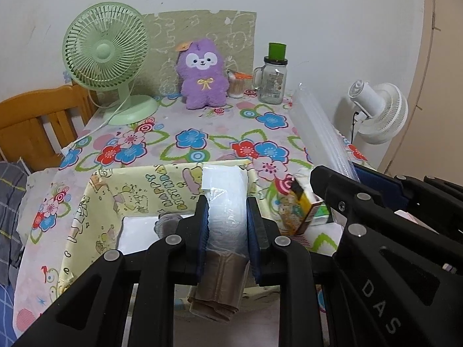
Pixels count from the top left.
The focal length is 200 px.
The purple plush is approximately 119 mm in width.
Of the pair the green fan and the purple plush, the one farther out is the purple plush.
